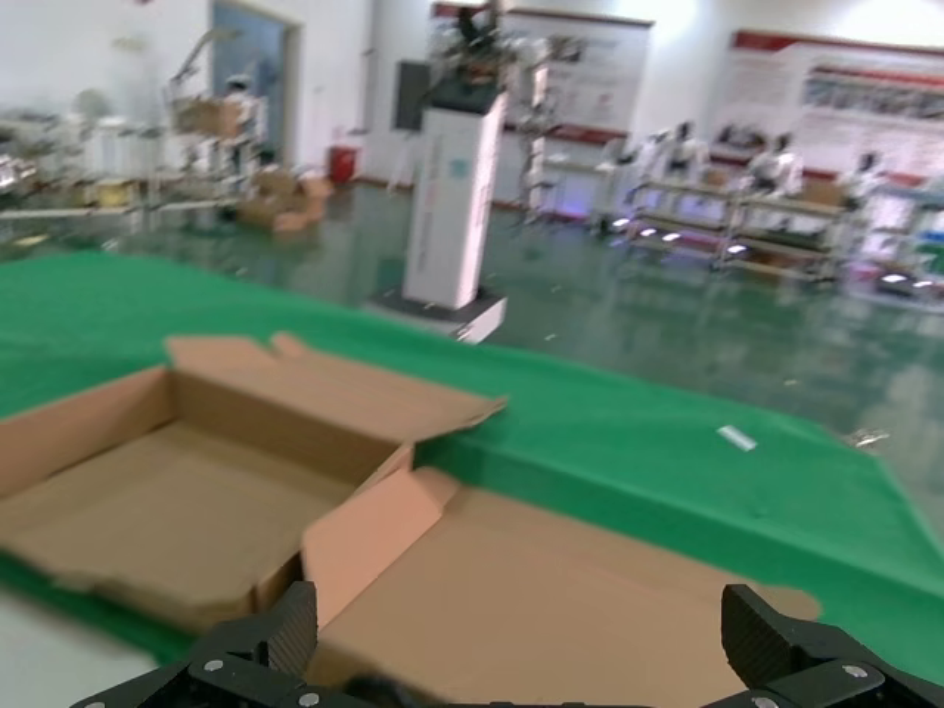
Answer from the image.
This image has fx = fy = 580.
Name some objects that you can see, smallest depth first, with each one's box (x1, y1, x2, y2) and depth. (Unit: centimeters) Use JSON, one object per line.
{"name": "brown cardboard box", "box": [308, 469, 743, 708], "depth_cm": 36.4}
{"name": "brown cardboard box", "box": [0, 335, 503, 628], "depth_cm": 42.9}
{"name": "white pillar robot", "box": [369, 6, 552, 344], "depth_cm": 242.7}
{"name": "brown cardboard box", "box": [174, 99, 242, 139], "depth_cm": 476.1}
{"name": "open cardboard box", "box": [237, 196, 317, 235], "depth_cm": 483.5}
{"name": "red white wall poster", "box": [712, 31, 944, 177], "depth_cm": 531.9}
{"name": "brown cardboard box", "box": [799, 178, 844, 206], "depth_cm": 550.6}
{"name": "brown cardboard box", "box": [702, 168, 730, 189], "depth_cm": 568.1}
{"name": "red bucket", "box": [329, 146, 358, 184], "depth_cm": 650.1}

